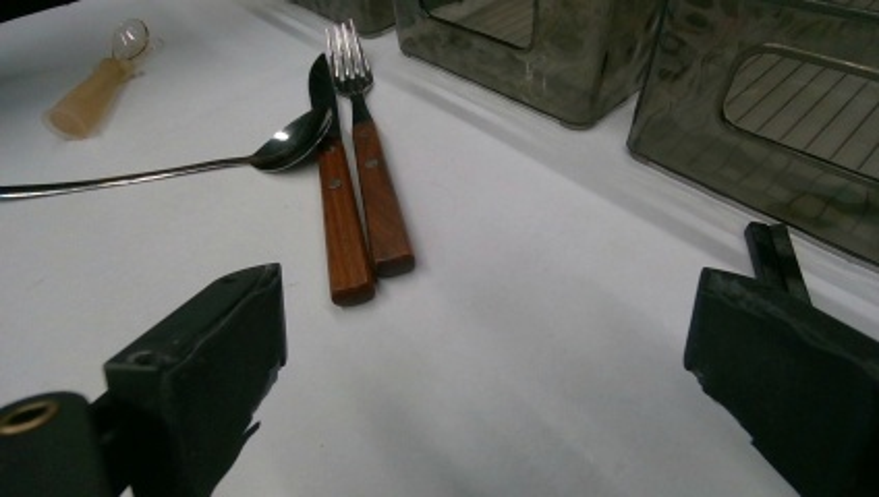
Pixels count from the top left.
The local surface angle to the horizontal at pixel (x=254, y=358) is 90°.
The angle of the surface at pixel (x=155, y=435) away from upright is 38°.
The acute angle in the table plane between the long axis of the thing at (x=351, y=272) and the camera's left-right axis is 75°.
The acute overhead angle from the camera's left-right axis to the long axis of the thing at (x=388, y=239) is 75°.
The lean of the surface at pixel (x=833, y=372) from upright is 10°.
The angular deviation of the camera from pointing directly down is 41°.
